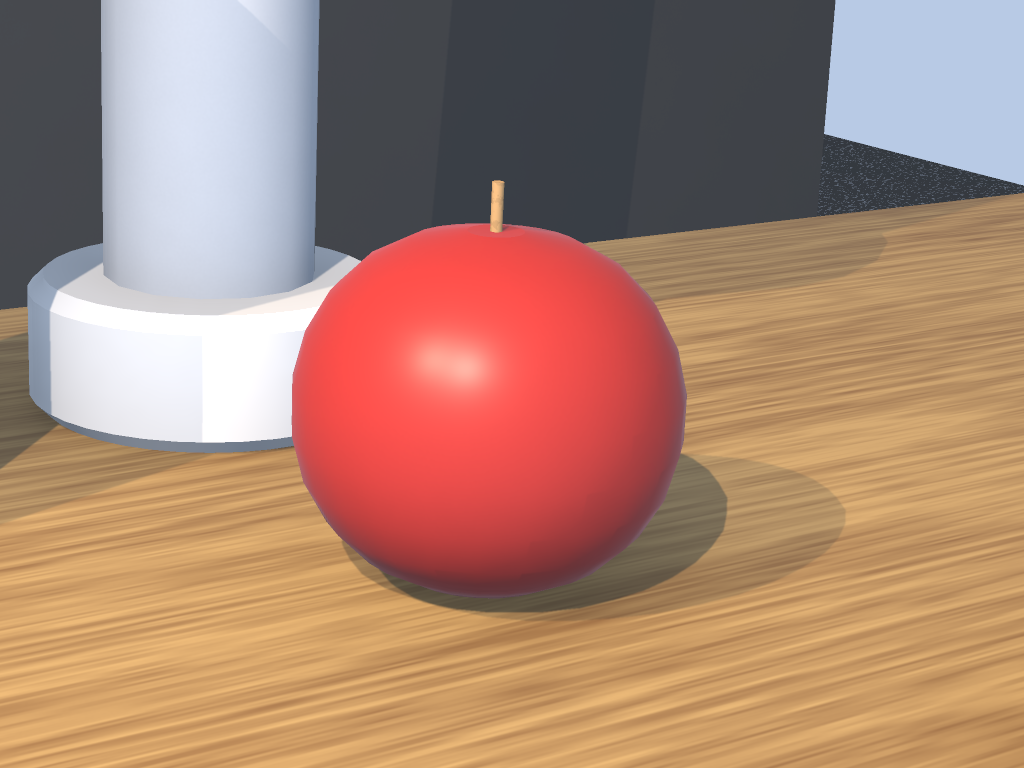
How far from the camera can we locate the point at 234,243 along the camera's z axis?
21.40 inches

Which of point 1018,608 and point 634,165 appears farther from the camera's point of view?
point 634,165

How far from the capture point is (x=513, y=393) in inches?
16.50

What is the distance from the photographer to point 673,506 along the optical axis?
519 mm

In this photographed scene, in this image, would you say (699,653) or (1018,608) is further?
(1018,608)

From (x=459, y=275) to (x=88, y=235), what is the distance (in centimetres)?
45.0

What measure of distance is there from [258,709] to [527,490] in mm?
66

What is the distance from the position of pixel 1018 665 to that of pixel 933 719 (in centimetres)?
3.5

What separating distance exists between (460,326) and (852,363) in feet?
0.811

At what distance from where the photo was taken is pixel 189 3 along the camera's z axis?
20.66 inches

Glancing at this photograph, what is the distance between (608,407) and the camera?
0.426 m

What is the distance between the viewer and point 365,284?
1.440 feet

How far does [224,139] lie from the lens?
1.756ft

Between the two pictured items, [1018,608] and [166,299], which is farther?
[166,299]

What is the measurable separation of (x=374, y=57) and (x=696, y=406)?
13.91 inches

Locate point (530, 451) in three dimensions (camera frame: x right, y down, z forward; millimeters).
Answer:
(4, 13, 420)

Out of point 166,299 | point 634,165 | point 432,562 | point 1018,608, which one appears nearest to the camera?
point 432,562

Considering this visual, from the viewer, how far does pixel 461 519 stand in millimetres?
425

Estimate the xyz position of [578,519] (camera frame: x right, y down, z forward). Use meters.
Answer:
(0.013, 0.026, 0.429)

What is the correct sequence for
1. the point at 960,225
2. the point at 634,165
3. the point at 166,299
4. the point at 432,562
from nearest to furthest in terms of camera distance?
the point at 432,562
the point at 166,299
the point at 960,225
the point at 634,165

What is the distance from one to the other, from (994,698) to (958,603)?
4.8 cm

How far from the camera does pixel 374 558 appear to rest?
445mm

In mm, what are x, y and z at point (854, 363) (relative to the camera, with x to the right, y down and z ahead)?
(100, -6, 644)
